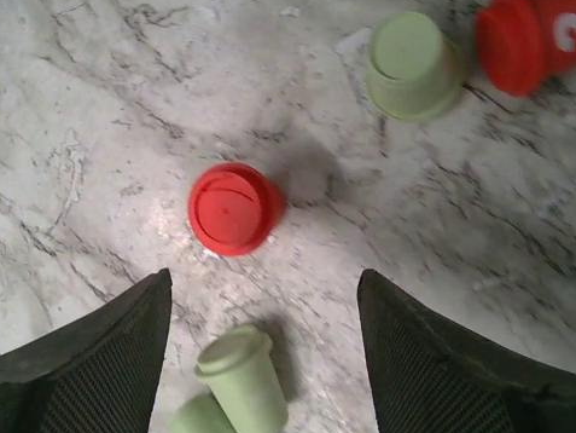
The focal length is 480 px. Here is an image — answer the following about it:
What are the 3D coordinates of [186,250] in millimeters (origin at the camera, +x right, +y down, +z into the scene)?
(-50, 17, 233)

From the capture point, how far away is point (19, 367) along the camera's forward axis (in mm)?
74

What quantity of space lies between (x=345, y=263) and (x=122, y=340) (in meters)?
0.128

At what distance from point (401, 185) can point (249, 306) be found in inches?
3.53

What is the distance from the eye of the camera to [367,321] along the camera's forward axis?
13.8cm

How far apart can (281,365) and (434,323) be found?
5.29 inches

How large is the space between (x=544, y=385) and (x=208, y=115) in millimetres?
190

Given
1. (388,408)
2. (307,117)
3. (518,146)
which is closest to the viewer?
(388,408)

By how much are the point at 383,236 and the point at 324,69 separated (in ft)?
0.252

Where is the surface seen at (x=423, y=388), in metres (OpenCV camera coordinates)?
(0.026, 0.033, 0.091)

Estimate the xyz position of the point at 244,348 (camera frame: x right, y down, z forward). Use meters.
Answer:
(-0.018, 0.055, 0.197)

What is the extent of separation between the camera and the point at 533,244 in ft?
0.619

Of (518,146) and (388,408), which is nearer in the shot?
(388,408)

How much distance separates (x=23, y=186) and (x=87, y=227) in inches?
1.92

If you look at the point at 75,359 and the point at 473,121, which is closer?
the point at 75,359

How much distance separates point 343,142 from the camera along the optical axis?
0.208 meters

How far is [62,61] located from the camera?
249mm

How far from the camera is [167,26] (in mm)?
229

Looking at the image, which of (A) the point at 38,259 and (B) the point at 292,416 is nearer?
(B) the point at 292,416

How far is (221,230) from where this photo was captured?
0.182 meters

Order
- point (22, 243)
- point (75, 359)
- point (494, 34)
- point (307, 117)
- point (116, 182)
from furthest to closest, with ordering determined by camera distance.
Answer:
point (22, 243), point (116, 182), point (307, 117), point (494, 34), point (75, 359)

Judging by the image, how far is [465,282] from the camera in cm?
19.7

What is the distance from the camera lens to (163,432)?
0.798 ft
